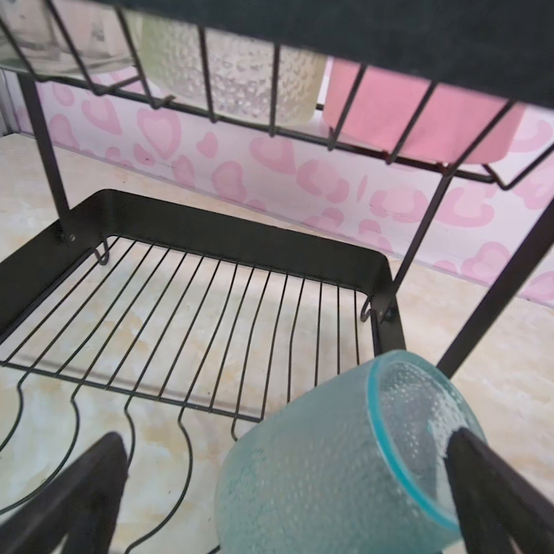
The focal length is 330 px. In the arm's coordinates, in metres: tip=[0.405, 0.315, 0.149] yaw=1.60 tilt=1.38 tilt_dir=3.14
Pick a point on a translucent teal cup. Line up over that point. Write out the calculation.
Translucent teal cup: at (333, 479)
Where the gripper would land: (259, 530)
Gap right in the picture ≈ 0.022 m
Gap up in the picture ≈ 0.003 m
Picture right, in the arm's axes = (cos(yaw), sin(yaw)) = (cos(1.60), sin(1.60)) = (-0.029, 1.000)
Picture up, in the arm's axes = (-sin(yaw), cos(yaw)) = (-1.000, -0.029)
Move = gap right * picture right + gap up * picture up = 0.022 * (-0.029, 1.000) + 0.003 * (-1.000, -0.029) = (-0.004, 0.022) m
Goal = tip + move = (0.405, 0.315) + (-0.004, 0.022) = (0.401, 0.337) m
Length of the move = sqrt((-0.004)^2 + 0.022^2) = 0.022 m
Lined up before moving (within 0.02 m)? 0.022 >= 0.02, so no
